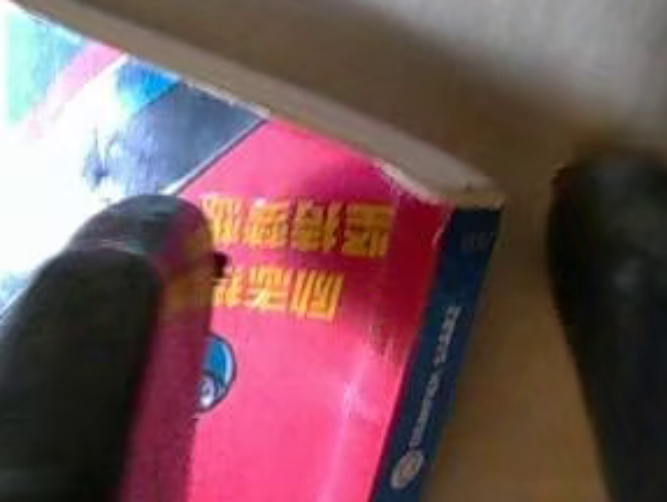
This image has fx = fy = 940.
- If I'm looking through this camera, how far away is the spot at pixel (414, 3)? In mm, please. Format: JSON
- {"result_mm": 103}
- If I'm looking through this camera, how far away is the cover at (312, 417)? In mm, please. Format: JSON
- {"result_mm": 112}
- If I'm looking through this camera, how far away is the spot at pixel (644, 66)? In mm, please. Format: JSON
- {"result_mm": 92}
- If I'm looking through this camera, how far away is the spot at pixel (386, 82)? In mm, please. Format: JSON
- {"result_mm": 108}
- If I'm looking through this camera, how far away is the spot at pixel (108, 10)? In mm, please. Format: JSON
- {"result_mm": 129}
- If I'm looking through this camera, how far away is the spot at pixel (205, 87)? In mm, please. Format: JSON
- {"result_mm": 113}
